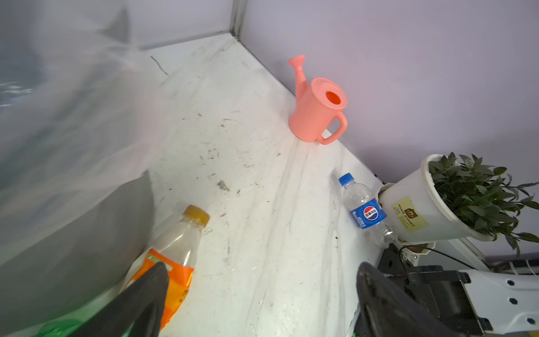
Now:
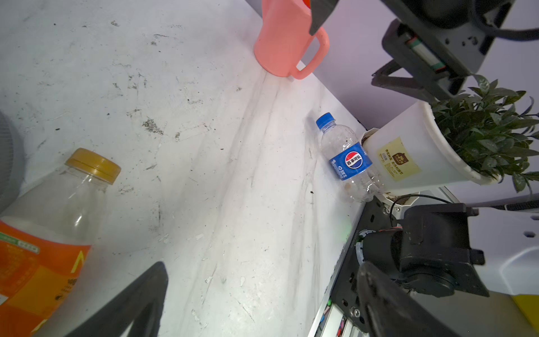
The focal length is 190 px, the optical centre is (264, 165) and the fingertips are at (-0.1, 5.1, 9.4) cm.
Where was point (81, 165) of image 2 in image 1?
[191, 216]
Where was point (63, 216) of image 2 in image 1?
[182, 248]
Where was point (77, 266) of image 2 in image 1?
[189, 281]
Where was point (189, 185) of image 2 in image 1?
[247, 229]
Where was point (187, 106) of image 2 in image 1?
[244, 169]
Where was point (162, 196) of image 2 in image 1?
[229, 236]
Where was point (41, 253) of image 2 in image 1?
[172, 271]
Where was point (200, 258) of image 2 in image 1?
[255, 285]
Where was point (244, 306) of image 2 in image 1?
[286, 327]
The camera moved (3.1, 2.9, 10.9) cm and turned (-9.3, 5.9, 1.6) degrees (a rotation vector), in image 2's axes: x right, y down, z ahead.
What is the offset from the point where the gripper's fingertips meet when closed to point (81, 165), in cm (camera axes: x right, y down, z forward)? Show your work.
Match in image 1: (191, 216)
Lens distortion: small
With the camera's turn undone = (191, 216) rotated by (9.3, -5.9, -1.6) degrees = (171, 188)
Shift in x = 171 − 81 = 90 px
Pixels from centre = 171 − 264 = -93 px
Depth = (focal length × move right − pixels from centre × move ahead) ÷ shift = (190 × 3.1 − (-93) × 10.9) ÷ 90 = (589 − (-1013.7)) ÷ 90 = 1602.7 ÷ 90 = 17.8 cm
Right of the camera = (x − centre x) × depth ÷ focal length = (81 − 264) × 17.8 ÷ 190 = -17.1 cm
Down from the camera = (y − centre y) × depth ÷ focal length = (165 − 165) × 17.8 ÷ 190 = 0.0 cm
From the fingertips = (right, down, depth) − fingertips = (-17.1, 0.0, 17.8) − (-0.1, 5.1, 9.4) = (-17.0, -5.1, 8.4) cm
Between the fingers? no
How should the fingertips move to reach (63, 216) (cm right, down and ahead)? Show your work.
Match in image 1: (182, 248)
Lens distortion: small
With the camera's turn undone = (182, 248) rotated by (9.3, -5.9, -1.6) degrees = (165, 219)
Shift in x = 165 − 63 = 102 px
Pixels from centre = 165 − 264 = -99 px
Depth = (focal length × move right − pixels from centre × move ahead) ÷ shift = (190 × 3.1 − (-99) × 10.9) ÷ 102 = (589 − (-1079.1)) ÷ 102 = 1668.1 ÷ 102 = 16.4 cm
Right of the camera ≈ -17.4 cm
Down from the camera ≈ 4.1 cm
From the fingertips = (right, down, depth) − fingertips = (-17.4, 4.1, 16.4) − (-0.1, 5.1, 9.4) = (-17.3, -1.0, 7.0) cm
Between the fingers? no
